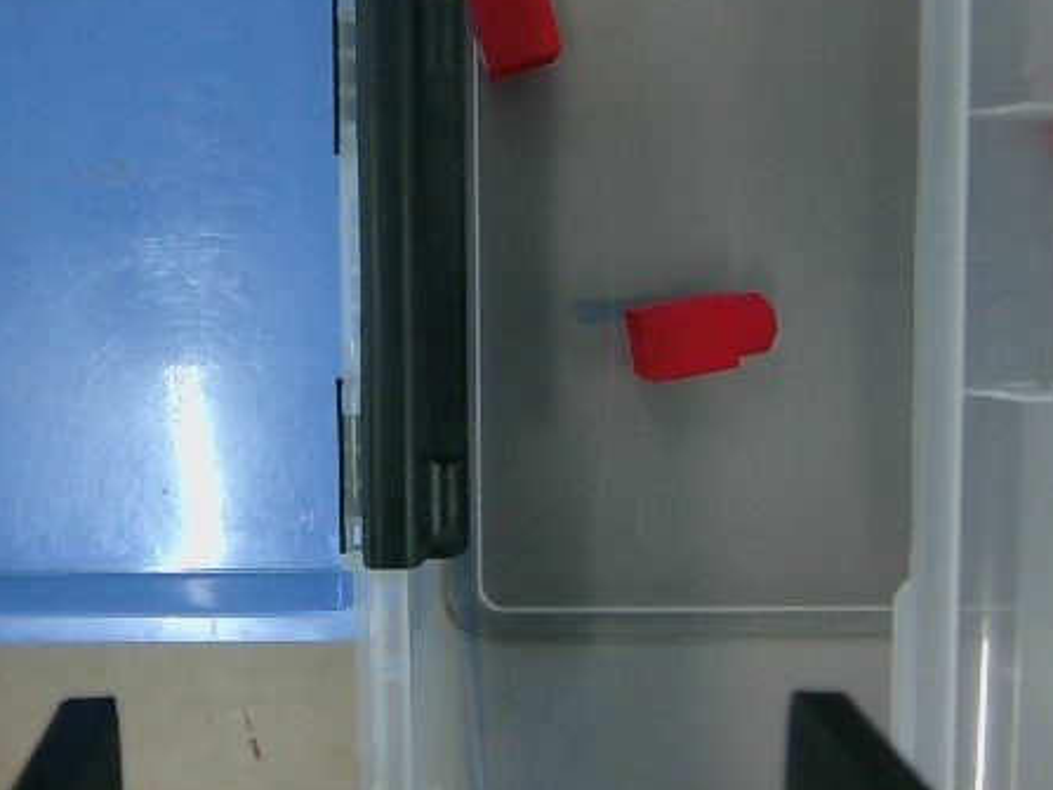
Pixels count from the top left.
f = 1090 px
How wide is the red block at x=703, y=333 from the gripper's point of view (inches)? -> 1.3
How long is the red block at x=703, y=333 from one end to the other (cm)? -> 6.1
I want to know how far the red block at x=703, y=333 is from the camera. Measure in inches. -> 18.0
